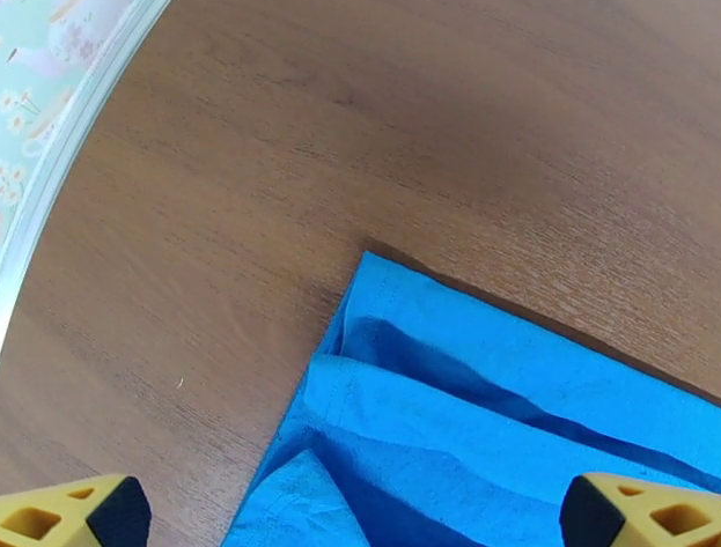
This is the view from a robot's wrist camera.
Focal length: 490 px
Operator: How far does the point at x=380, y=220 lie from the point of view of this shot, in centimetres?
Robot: Maybe 24.9 cm.
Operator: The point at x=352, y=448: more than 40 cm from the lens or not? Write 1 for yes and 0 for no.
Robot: 0
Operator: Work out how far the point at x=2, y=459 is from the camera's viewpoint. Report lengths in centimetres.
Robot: Roughly 25.0 cm.
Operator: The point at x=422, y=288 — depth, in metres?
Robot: Approximately 0.238 m.
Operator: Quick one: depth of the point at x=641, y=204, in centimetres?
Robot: Close to 24.2 cm.
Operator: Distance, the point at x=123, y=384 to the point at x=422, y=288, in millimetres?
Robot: Close to 176 mm.
